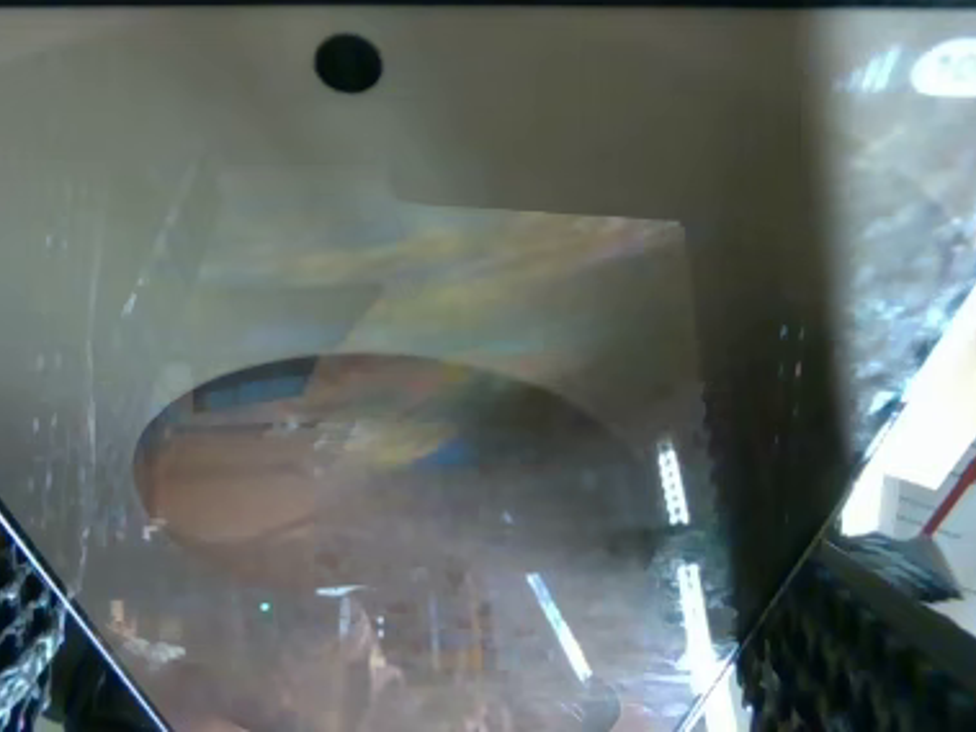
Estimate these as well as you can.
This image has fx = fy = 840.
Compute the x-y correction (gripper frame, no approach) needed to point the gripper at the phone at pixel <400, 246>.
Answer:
right 0.1 centimeters, up 4.6 centimeters
